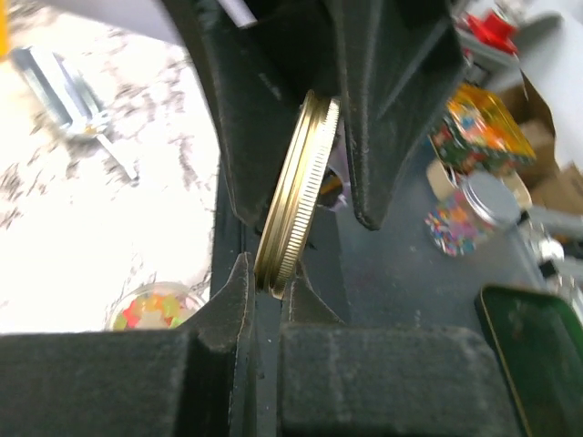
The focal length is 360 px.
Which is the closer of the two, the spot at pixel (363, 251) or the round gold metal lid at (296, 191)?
round gold metal lid at (296, 191)
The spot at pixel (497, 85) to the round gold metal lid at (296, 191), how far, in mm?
2640
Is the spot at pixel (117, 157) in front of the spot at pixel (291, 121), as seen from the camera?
no
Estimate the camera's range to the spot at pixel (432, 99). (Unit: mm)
139
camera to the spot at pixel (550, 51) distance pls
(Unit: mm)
2104
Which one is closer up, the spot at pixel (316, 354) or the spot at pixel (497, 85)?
spot at pixel (316, 354)
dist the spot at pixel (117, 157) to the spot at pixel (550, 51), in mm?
2600
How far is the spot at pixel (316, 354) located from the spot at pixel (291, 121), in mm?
166
